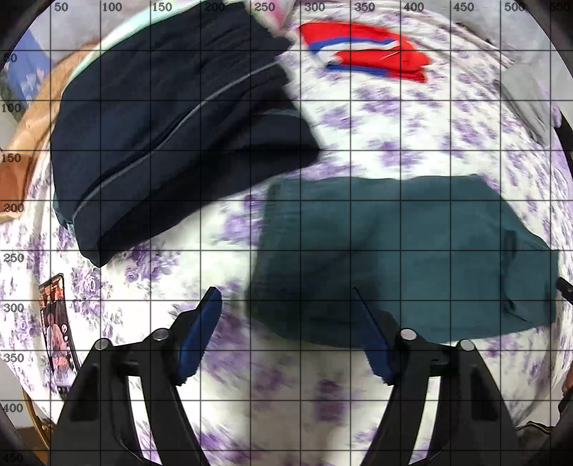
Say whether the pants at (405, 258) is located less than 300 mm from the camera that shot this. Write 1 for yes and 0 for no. 1
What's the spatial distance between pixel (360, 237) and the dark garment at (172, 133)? about 152 mm
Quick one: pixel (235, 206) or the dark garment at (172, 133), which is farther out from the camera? pixel (235, 206)
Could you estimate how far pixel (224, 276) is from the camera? about 154 mm
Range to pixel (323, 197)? about 167 mm
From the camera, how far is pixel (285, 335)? about 141 mm
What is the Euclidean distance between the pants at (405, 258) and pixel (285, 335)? about 107 mm
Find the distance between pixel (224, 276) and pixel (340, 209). about 99 mm
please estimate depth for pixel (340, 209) about 162 mm
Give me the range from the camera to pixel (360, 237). about 156 mm
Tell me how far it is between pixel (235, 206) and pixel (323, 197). about 69 mm
